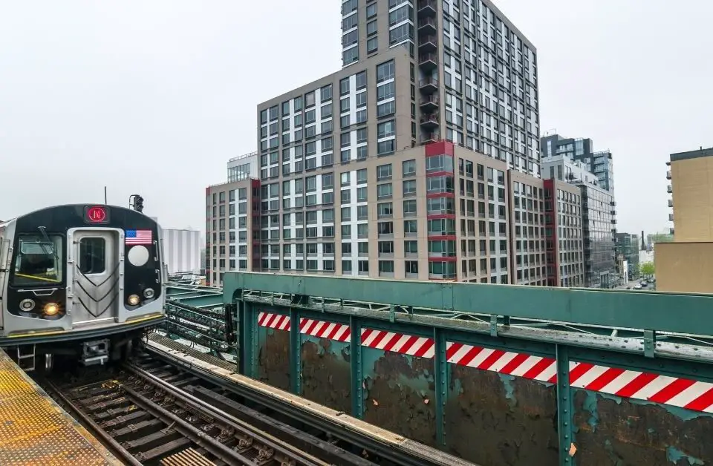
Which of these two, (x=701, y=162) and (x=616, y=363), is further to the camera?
(x=701, y=162)

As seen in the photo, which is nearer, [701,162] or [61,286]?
[61,286]

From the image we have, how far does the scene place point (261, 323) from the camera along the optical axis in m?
8.36

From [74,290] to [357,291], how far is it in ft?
18.7

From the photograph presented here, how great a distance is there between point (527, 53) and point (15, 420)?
3000 inches

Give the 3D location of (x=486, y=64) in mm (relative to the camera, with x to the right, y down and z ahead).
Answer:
(18656, -24183, 53688)

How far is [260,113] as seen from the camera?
59.6m

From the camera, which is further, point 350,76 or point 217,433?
point 350,76

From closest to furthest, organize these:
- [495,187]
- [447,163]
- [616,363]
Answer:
1. [616,363]
2. [447,163]
3. [495,187]

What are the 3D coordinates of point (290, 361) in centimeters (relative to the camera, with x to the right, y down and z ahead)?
(-133, 260, 757)

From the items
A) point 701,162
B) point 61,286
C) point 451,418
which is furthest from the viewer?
point 701,162

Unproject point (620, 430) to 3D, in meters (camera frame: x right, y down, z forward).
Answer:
(2.99, 2.23, 4.25)

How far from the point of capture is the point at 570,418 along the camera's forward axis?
4531 mm

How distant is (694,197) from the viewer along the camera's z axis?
28.6 meters

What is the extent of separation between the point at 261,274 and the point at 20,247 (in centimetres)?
441

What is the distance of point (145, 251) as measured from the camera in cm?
843

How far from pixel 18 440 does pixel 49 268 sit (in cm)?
466

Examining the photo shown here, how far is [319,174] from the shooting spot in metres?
50.1

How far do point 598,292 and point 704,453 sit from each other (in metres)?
1.78

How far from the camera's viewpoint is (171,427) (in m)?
5.81

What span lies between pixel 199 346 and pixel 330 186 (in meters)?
37.4

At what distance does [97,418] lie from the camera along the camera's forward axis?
611 centimetres

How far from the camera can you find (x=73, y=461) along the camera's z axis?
10.9 feet
